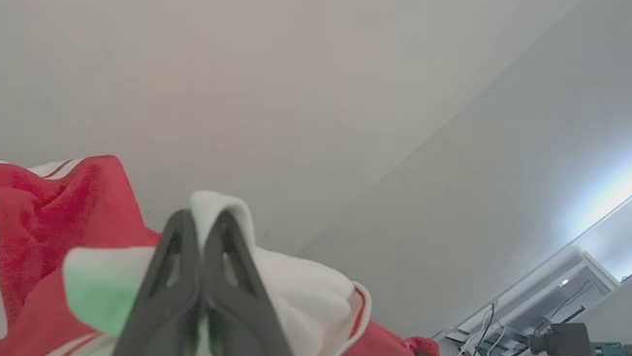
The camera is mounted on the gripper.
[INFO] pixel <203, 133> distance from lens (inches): 22.2
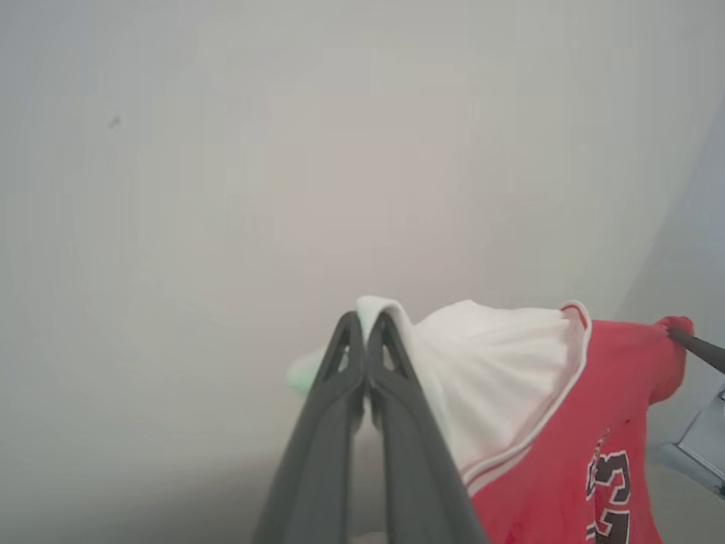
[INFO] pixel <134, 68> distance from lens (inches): 10.7
